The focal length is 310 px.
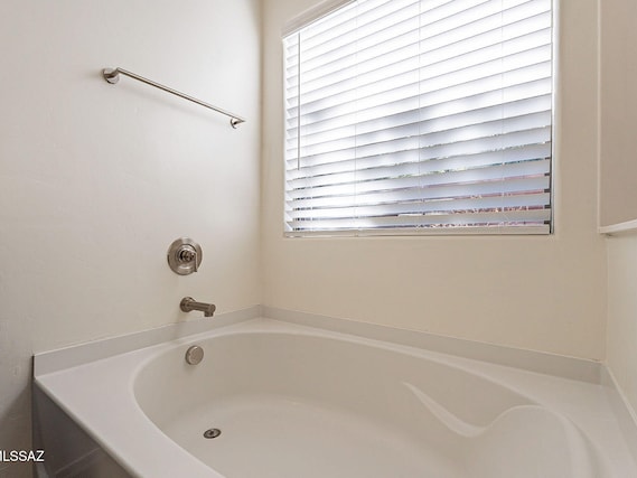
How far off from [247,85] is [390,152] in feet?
2.75

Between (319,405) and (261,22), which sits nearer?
(319,405)

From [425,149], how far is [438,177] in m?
0.12

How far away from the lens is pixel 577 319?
914mm

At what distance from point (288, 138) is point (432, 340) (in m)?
1.14

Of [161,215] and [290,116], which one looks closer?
[161,215]

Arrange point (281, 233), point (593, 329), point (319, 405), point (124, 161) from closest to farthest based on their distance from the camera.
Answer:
point (593, 329) → point (124, 161) → point (319, 405) → point (281, 233)

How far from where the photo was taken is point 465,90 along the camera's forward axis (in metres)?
1.10

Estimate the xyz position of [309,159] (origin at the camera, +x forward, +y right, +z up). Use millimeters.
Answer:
(1520, -47, 389)

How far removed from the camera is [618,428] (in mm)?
700

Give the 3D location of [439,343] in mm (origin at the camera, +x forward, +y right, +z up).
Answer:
(1129, 427, -370)

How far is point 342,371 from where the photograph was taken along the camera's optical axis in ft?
4.09

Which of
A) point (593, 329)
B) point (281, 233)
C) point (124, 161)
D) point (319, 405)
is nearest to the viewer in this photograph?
point (593, 329)

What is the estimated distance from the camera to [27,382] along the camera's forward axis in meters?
0.87

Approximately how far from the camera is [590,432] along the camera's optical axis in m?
0.69

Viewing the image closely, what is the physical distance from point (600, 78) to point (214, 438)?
5.38 feet

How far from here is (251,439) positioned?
44.2 inches

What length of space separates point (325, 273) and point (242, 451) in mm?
737

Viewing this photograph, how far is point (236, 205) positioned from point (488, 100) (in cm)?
111

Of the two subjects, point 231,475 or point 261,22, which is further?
point 261,22

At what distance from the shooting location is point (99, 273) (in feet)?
3.34

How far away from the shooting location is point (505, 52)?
1030mm

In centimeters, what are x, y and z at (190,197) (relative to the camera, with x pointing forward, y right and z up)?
(130, -54, 18)
